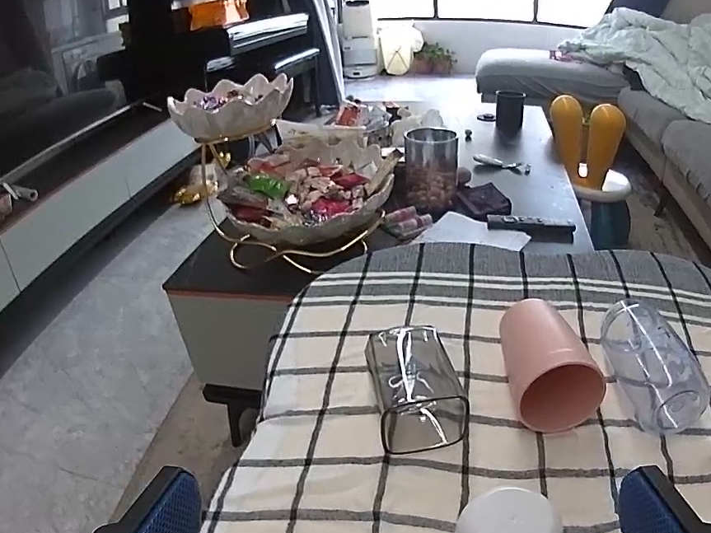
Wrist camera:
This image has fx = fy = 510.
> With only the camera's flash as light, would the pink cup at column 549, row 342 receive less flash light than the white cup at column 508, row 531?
yes
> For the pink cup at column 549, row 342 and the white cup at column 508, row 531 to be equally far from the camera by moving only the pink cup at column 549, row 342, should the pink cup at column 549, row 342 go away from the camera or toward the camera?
toward the camera
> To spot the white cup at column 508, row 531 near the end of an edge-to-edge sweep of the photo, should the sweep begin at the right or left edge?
left
